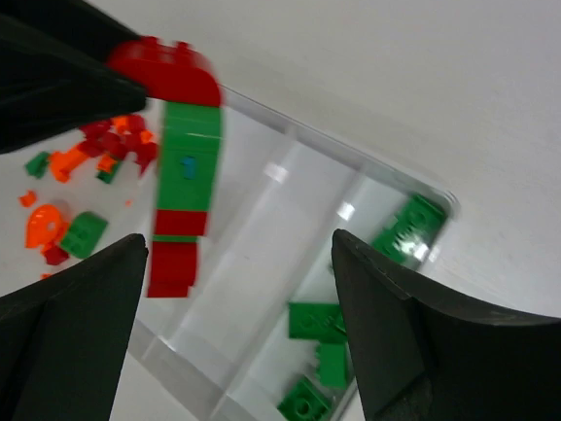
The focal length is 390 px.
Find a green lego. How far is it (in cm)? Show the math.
Pixel: (82, 236)
Edge pixels: (72, 253), (94, 214)
Size in the image = √((94 - 72)² + (253 - 214)²) = 45 px
Actual size ≈ 4.9 cm
Distance = focal length × actual size / size in the image = 390 × 4.9 / 45 = 42.5 cm
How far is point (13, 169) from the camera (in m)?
0.495
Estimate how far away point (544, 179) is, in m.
0.328
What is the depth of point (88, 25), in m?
0.194
